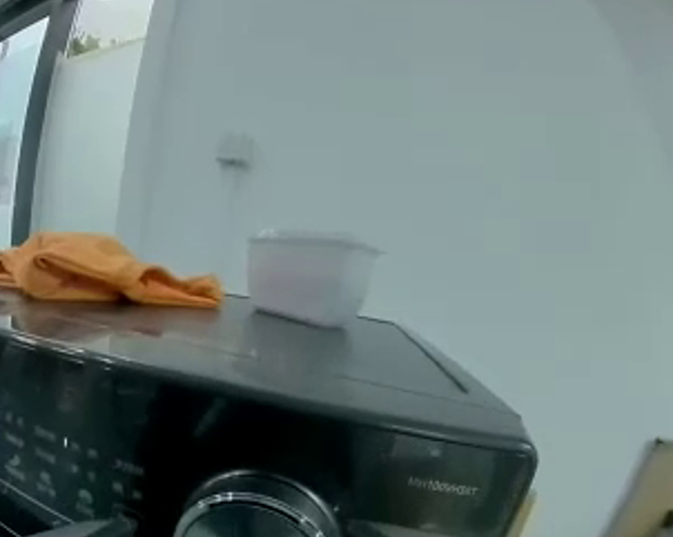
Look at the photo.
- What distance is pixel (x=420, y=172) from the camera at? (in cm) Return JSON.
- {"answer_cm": 87}
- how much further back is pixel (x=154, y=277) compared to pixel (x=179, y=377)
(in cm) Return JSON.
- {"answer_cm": 19}
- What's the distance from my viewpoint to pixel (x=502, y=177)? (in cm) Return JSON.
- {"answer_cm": 85}
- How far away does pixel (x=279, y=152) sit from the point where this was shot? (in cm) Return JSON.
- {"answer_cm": 91}
